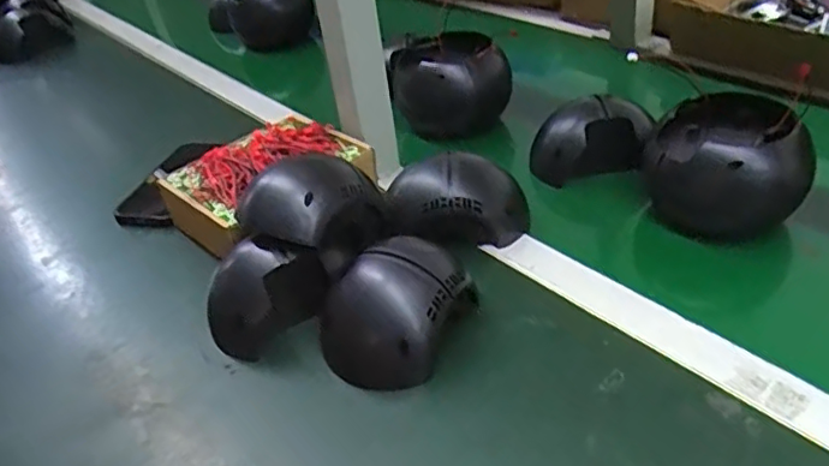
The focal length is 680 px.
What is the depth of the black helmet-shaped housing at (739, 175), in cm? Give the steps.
Endpoints: (640, 168), (816, 168)
Actual size ≈ 14.9 cm
Size in the image = 816 − 640 = 176 px
Depth = focal length × actual size / size in the image = 680 × 14.9 / 176 = 57.6 cm
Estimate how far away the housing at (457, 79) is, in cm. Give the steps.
Endpoints: (389, 85), (512, 85)
Actual size ≈ 14.0 cm
Size in the image = 512 − 389 = 123 px
Depth = focal length × actual size / size in the image = 680 × 14.0 / 123 = 77.4 cm
